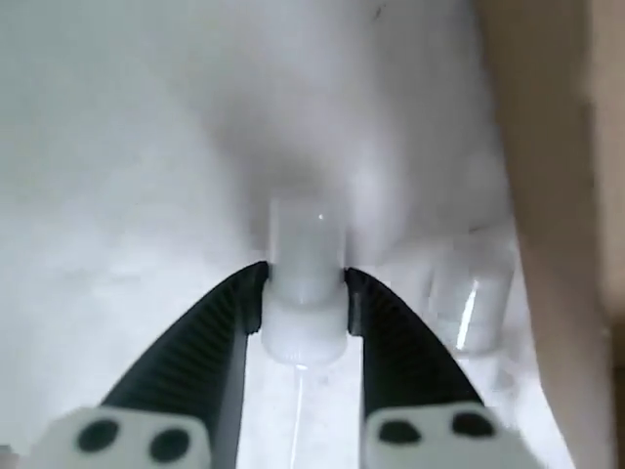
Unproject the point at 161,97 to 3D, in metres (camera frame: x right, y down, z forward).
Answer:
(-0.047, -0.041, 0.131)

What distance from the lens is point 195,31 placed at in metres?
0.12

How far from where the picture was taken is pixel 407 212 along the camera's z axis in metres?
0.15

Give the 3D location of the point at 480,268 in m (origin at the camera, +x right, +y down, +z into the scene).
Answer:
(0.058, 0.012, 0.158)

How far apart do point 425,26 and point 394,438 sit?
0.350 ft

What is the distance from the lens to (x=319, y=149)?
5.51 inches

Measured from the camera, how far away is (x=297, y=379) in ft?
0.56

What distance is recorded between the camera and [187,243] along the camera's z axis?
0.497 feet

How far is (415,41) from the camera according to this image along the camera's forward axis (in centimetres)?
12.6

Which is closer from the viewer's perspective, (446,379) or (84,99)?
(446,379)

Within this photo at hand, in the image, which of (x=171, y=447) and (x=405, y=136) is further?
(x=405, y=136)

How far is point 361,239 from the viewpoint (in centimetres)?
15.4

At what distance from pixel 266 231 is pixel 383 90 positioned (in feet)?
0.20

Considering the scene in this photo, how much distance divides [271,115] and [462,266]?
8.5 cm

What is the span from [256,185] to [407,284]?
0.07m

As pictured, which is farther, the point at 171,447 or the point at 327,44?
the point at 327,44

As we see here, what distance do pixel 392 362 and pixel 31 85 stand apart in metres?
0.13

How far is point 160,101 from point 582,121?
0.11 m

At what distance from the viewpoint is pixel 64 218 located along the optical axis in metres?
0.15

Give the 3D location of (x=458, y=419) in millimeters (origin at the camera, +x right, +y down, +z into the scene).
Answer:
(25, 33, 80)

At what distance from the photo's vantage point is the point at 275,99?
133 millimetres
